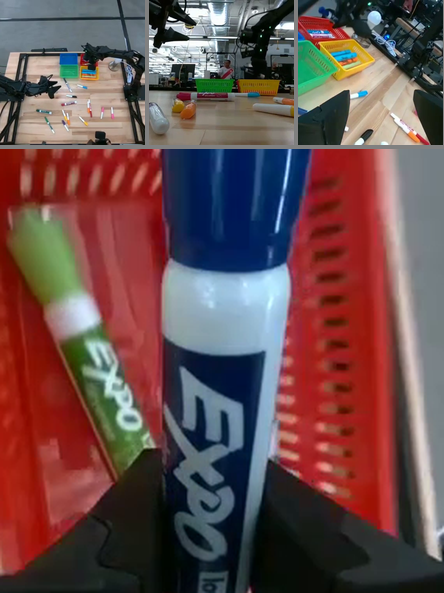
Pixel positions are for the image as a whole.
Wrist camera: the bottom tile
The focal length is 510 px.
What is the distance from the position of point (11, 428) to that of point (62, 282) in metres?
0.05

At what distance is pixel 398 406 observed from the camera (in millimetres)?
220

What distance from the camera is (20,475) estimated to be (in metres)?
0.14

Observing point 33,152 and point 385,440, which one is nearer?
point 33,152

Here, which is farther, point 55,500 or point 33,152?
point 55,500

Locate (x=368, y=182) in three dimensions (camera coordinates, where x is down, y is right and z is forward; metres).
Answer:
(-0.053, 0.040, 0.148)

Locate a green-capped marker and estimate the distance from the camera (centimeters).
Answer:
(80,344), 15.3 centimeters

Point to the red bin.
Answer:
(335,330)

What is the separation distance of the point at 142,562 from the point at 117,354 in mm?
118

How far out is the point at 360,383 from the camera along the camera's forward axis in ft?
0.53

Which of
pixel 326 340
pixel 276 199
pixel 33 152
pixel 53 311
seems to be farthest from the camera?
pixel 326 340

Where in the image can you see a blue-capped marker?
(223, 330)

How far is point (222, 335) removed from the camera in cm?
6.3

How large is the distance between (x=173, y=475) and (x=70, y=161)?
3.96 inches

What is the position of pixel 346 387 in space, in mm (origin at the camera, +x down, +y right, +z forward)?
(6, 39, 168)

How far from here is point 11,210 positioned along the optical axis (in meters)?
0.15

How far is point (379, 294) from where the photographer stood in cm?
15.3

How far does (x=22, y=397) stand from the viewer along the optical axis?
15.8 centimetres

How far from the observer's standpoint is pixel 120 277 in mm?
171

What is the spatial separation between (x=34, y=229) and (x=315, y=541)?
0.12 meters
